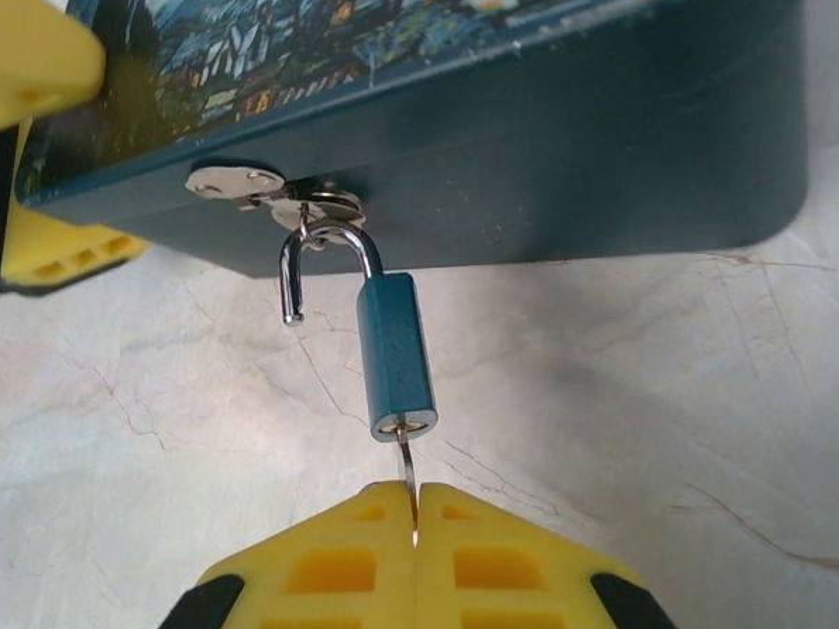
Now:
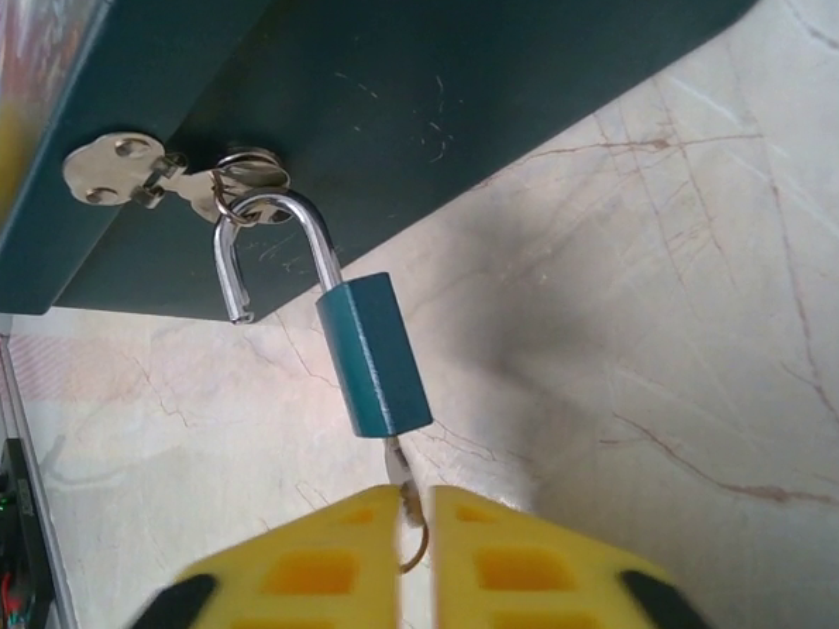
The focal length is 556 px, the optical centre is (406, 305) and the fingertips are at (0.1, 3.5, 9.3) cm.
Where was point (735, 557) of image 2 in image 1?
[801, 619]
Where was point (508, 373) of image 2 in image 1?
[576, 435]
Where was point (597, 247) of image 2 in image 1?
[677, 336]
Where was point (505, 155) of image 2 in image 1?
[588, 245]
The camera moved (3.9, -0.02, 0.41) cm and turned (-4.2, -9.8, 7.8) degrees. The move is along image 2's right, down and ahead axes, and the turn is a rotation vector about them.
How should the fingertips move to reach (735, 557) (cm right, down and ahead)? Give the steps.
Same point in image 1: (801, 619)
Lens distortion: small
With the camera's turn undone = (801, 619) rotated by (4.2, 9.8, -7.8) degrees = (990, 543)
Shift in x = 990 - 735 = 255 px
Pixels from centre = 990 - 406 = 584 px
Depth = (focal length * move right - pixels from centre * move ahead) / shift = (556 * 3.9 - 584 * 0.41) / 255 = (2168.4 - 239.44) / 255 = 1928.96 / 255 = 7.6 cm
Right of the camera = (x - centre x) * depth / focal length = (735 - 406) * 7.6 / 556 = 4.5 cm
Down from the camera = (y - centre y) * depth / focal length = (557 - 305) * 7.6 / 556 = 3.4 cm
From the fingertips = (right, down, depth) - fingertips = (4.5, 3.4, 7.6) - (0.1, 3.5, 9.3) = (4.4, -0.1, -1.7) cm
Between the fingers? maybe
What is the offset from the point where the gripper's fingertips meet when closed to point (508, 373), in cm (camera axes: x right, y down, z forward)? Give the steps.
Same point in image 1: (576, 435)
Lens distortion: small
With the camera's turn undone = (576, 435) rotated by (4.2, 9.8, -7.8) degrees = (698, 368)
Shift in x = 698 - 508 = 190 px
Pixels from centre = 698 - 406 = 292 px
Depth = (focal length * move right - pixels from centre * move ahead) / shift = (556 * 3.9 - 292 * 0.41) / 190 = (2168.4 - 119.72) / 190 = 2048.68 / 190 = 10.8 cm
Right of the camera = (x - centre x) * depth / focal length = (508 - 406) * 10.8 / 556 = 2.0 cm
Down from the camera = (y - centre y) * depth / focal length = (373 - 305) * 10.8 / 556 = 1.3 cm
From the fingertips = (right, down, depth) - fingertips = (2.0, 1.3, 10.8) - (0.1, 3.5, 9.3) = (1.9, -2.2, 1.5) cm
Between the fingers? no
